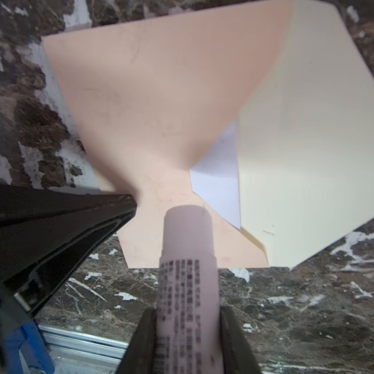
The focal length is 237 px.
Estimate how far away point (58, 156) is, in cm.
14.8
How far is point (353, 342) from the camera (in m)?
0.220
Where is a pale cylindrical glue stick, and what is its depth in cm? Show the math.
Pixel: (187, 244)
Endpoints: (158, 289), (218, 289)
Size in the image = 218 - 158 = 60 px
True size: about 2.3 cm
Depth = focal length * true size / size in the image = 237 * 2.3 / 60 = 9.1 cm
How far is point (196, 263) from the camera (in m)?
0.092
